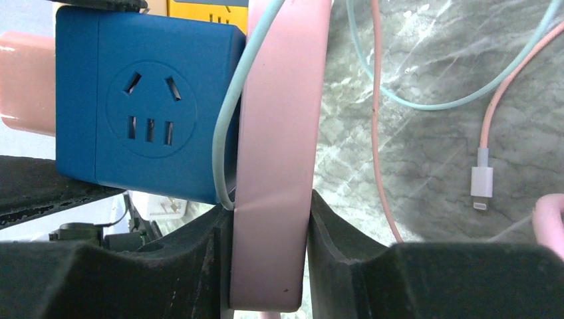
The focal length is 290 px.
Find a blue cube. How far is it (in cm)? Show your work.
Position in the image: (146, 106)
Edges: (56, 87), (218, 114)
Size in the image = sqrt((218 - 56)**2 + (114 - 87)**2) = 164 px
Real size ~ 5.5 cm
Depth = focal length * real size / size in the image = 290 * 5.5 / 164 = 9.7 cm
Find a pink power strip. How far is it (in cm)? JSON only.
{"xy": [275, 133], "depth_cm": 9.8}
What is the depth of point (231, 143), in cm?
10.1
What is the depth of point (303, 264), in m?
0.10
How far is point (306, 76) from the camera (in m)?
0.10
